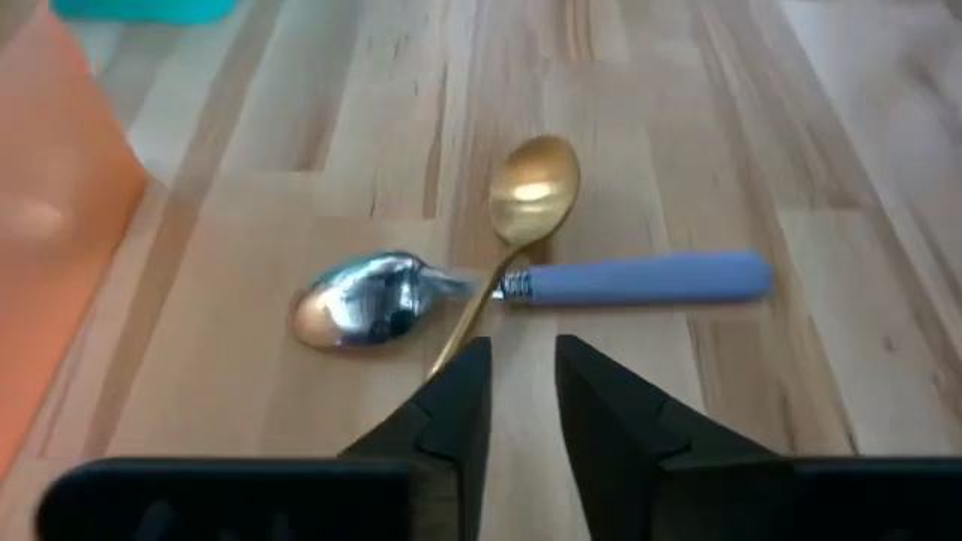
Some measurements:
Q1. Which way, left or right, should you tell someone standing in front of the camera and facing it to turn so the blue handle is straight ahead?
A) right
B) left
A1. B)

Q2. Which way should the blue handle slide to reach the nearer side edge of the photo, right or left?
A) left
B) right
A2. B)

